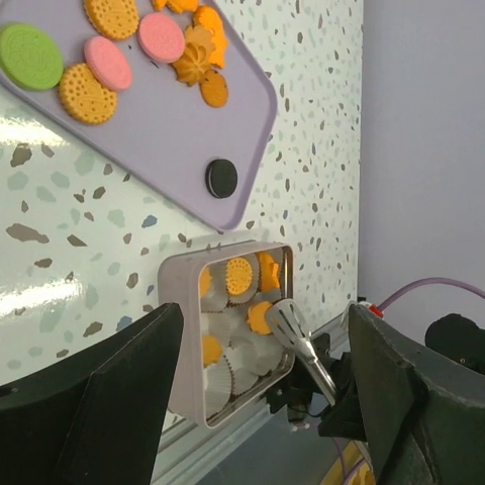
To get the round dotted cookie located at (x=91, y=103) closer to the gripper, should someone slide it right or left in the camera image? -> right
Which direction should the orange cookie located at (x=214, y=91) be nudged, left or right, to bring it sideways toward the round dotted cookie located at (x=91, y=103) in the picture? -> left
